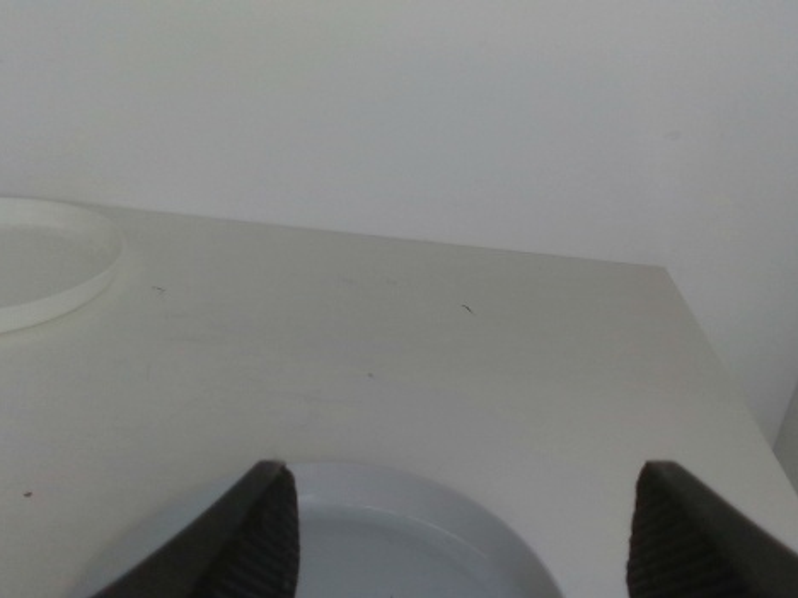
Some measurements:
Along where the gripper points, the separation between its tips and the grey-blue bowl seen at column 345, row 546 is 172 millimetres.
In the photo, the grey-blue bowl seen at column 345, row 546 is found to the left of the gripper.
